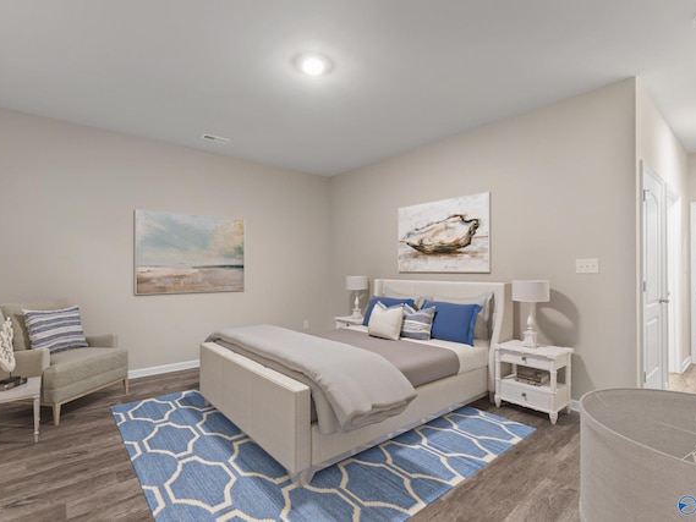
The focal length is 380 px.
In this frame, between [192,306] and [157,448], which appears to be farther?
[192,306]

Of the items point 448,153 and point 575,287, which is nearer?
point 575,287

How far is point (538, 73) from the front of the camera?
284 centimetres

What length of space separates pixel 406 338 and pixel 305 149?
264 cm

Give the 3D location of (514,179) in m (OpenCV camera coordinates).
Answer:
(1.63, -0.80, 3.62)

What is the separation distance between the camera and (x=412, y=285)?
4366mm

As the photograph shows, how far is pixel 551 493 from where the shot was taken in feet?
6.69

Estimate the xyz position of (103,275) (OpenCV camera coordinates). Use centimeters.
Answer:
(-261, 16, 412)

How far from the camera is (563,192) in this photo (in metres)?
3.28

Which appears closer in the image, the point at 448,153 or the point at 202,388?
the point at 202,388

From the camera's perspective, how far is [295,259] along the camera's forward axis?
566 centimetres

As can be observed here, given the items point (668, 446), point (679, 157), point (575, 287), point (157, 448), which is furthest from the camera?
point (679, 157)

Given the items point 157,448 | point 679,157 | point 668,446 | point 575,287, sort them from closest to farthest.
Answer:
1. point 668,446
2. point 157,448
3. point 575,287
4. point 679,157

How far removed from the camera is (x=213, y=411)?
3.27m

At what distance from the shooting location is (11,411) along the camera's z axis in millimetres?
3325

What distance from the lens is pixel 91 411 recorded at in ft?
10.8

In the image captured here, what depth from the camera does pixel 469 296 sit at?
3.76 meters

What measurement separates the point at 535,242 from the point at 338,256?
10.2 feet

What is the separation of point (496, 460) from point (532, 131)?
2848mm

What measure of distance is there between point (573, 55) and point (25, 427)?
492 cm

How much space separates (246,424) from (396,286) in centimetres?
248

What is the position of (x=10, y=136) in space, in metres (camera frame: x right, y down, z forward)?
(-3.17, -1.17, 3.64)

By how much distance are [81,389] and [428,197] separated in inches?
152
